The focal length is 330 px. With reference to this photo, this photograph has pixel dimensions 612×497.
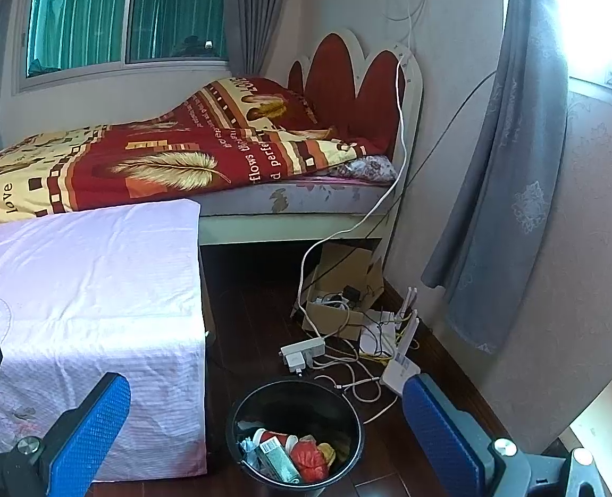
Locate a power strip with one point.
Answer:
[303, 352]

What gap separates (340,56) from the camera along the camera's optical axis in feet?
4.655

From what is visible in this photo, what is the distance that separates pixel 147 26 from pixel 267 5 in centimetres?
86.1

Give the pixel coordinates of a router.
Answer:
[395,367]

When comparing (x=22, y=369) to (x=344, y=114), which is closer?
(x=22, y=369)

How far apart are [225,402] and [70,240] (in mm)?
567

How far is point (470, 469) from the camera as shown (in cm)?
6.4

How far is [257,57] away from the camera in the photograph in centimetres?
201.3

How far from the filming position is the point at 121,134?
1.270 metres

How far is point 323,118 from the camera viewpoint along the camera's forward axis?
159.7 cm

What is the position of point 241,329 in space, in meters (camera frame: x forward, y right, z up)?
(1.053, -0.213, -0.269)

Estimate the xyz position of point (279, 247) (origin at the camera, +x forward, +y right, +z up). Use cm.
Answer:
(145.7, -11.6, 0.2)

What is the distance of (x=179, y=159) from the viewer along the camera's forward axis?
0.877m

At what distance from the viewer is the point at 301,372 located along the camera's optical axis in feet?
2.999

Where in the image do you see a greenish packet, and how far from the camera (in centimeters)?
[278,457], 51.0 centimeters

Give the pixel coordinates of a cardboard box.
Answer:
[342,298]

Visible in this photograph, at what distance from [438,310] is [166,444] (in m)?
0.902

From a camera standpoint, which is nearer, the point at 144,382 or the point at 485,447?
the point at 485,447

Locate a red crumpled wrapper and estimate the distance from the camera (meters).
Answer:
(310,461), 0.505 meters

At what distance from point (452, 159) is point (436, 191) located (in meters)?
0.128

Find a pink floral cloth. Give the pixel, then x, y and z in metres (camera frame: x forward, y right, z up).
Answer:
[60, 309], at (0.391, -0.374, -0.086)

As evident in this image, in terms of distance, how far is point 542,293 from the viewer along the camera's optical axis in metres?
0.654

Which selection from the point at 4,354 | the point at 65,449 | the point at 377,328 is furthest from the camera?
the point at 377,328
